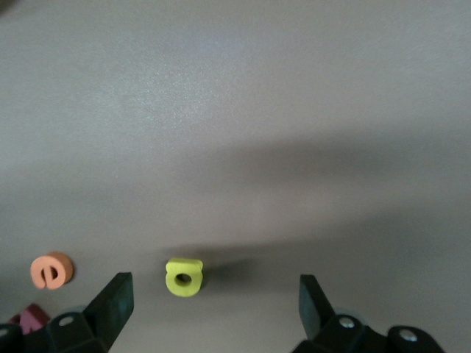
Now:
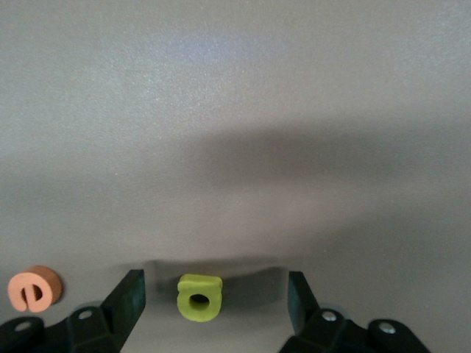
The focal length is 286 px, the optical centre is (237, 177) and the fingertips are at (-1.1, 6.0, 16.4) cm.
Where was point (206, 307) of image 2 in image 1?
[189, 284]
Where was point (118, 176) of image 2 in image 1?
[118, 178]
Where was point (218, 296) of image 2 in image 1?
[199, 275]
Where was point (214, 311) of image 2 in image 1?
[196, 287]
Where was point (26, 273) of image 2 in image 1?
[45, 256]
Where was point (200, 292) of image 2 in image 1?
[184, 272]
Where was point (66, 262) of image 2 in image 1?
[77, 248]
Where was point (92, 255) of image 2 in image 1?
[98, 243]
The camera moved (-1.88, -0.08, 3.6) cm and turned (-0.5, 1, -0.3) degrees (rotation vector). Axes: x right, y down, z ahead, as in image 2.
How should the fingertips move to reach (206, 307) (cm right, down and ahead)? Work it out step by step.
In image 1: (189, 284)
Lens distortion: small
Corrected for the turn = (189, 284) rotated by (0.5, -1, 0.3) degrees = (183, 281)
Shift in y = 281 − 307 = -26 px
Pixels from centre = 281 − 177 = 104 px
Depth = (focal length × move down − pixels from centre × move ahead) / shift = (286 × (-0.08) − 104 × 3.6) / (-26) = (-22.88 − 374.4) / (-26) = -397.28 / (-26) = 15.3 cm
Right of the camera = (x − centre x) × depth / focal length = (206 − 237) × 15.3 / 286 = -1.7 cm
Down from the camera = (y − centre y) × depth / focal length = (307 − 177) × 15.3 / 286 = 7.0 cm
From the fingertips = (right, down, depth) − fingertips = (-1.7, 7.0, 15.3) − (-1.1, 6.0, 16.4) = (-0.6, 1.0, -1.1) cm
Is that point where the fingertips would close? yes
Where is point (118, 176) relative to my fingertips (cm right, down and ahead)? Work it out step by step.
In image 1: (118, 178)
Lens distortion: small
Corrected for the turn = (118, 178) rotated by (0.5, -1, 0.3) degrees = (112, 175)
Shift in x = 112 − 118 = -6 px, too small to triangulate
Depth ≈ 15.2 cm
Right of the camera = (x − centre x) × depth / focal length = (118 − 237) × 15.2 / 286 = -6.3 cm
Down from the camera = (y − centre y) × depth / focal length = (176 − 177) × 15.2 / 286 = -0.1 cm
From the fingertips = (right, down, depth) − fingertips = (-6.3, -0.1, 15.2) − (-1.1, 6.0, 16.4) = (-5.2, -6.1, -1.2) cm
Is that point where the fingertips would close? no
